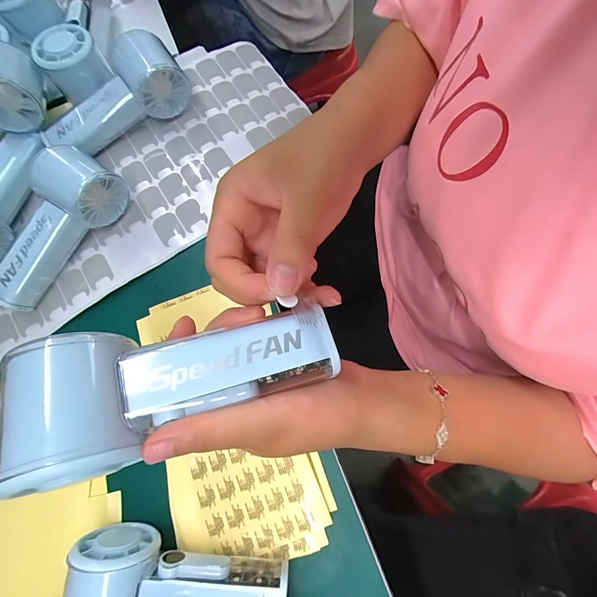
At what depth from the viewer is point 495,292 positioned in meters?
0.210

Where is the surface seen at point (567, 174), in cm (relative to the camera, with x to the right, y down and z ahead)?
(14.2, -6.5, 16.6)

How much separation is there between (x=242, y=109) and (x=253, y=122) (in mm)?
21

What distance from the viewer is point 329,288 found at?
179 millimetres

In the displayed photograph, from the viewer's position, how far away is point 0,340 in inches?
12.38

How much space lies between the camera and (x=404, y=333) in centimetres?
41.6

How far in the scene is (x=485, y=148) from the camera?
0.621 feet

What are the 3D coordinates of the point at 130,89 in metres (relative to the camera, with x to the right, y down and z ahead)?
(-0.163, -0.203, 0.323)

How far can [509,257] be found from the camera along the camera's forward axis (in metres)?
0.198

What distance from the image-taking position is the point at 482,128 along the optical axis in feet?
0.611

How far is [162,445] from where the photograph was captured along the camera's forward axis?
14.1 centimetres

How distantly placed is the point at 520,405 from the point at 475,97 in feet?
0.657

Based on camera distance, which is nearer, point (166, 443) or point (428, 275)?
point (166, 443)

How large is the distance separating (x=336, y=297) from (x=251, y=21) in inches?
25.27

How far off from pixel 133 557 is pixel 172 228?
26.7cm

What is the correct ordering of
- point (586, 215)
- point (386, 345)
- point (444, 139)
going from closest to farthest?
1. point (586, 215)
2. point (444, 139)
3. point (386, 345)

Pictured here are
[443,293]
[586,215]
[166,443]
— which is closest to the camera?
[166,443]

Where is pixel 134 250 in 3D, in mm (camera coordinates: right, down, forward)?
(-160, -47, 323)

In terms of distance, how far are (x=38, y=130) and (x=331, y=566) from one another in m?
0.478

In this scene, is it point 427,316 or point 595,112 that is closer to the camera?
point 595,112

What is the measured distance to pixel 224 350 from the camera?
6.28 inches

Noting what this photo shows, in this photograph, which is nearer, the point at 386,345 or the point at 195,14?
the point at 386,345

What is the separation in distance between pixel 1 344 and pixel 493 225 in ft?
1.403
